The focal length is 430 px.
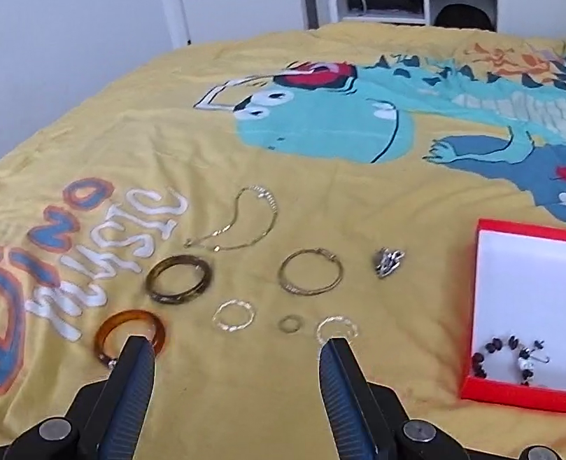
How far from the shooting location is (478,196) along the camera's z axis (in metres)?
0.53

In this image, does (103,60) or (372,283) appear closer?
(372,283)

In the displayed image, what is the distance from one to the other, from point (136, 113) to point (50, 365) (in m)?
0.67

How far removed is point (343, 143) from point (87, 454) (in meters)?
0.65

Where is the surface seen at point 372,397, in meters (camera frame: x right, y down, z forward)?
(0.021, 0.037, 0.090)

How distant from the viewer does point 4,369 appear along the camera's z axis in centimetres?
37.5

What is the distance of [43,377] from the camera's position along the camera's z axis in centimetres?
36.6

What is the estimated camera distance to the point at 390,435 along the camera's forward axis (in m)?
0.08

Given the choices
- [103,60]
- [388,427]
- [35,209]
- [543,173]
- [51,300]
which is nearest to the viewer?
[388,427]

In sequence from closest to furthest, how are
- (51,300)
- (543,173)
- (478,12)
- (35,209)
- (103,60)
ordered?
(51,300), (543,173), (35,209), (478,12), (103,60)

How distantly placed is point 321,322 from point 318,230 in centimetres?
14.4

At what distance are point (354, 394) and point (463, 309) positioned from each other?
1.164 ft

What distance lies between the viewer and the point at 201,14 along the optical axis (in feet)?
7.53

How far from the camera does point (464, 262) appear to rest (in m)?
0.45

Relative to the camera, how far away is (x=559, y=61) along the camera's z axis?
91.0 cm

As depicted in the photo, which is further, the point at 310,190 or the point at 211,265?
the point at 310,190

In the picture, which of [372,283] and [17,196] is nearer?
[372,283]

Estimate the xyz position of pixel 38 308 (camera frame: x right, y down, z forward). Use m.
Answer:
(-0.281, 0.091, 0.437)

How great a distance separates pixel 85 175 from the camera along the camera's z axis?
702mm

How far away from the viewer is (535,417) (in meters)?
0.30

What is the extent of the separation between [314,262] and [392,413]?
1.315 ft

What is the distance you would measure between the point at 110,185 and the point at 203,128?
0.21 m

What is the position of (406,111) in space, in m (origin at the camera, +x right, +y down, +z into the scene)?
(0.231, -0.216, 0.754)
